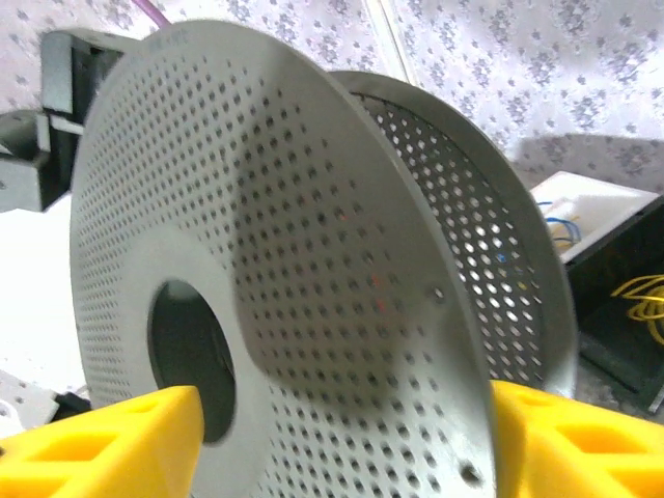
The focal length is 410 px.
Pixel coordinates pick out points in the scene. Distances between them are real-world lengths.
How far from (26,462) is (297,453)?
0.061m

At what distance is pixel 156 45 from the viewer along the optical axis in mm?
112

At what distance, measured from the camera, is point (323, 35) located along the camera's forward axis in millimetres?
745

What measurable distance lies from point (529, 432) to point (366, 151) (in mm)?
57

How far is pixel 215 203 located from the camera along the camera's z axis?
10.9 centimetres

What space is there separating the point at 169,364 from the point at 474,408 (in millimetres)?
121

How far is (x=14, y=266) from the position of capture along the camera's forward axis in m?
0.659

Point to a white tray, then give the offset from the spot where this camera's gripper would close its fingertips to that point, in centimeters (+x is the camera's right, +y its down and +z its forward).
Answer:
(581, 202), offset (28.7, -9.0, 37.4)

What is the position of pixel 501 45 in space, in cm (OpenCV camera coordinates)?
(25.1, -30.5, 59.8)

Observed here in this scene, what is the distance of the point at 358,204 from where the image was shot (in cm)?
8.1

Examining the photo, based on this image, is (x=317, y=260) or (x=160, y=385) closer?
(x=317, y=260)

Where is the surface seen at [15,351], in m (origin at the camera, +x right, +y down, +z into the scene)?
(-0.558, 0.179, 0.703)

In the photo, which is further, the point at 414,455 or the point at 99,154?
the point at 99,154

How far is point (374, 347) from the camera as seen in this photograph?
0.083 metres

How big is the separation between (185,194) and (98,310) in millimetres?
86

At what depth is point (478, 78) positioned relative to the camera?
0.677 metres

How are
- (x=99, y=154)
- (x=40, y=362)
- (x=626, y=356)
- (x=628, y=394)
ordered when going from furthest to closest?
1. (x=40, y=362)
2. (x=626, y=356)
3. (x=628, y=394)
4. (x=99, y=154)

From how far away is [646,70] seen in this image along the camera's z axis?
0.454 meters
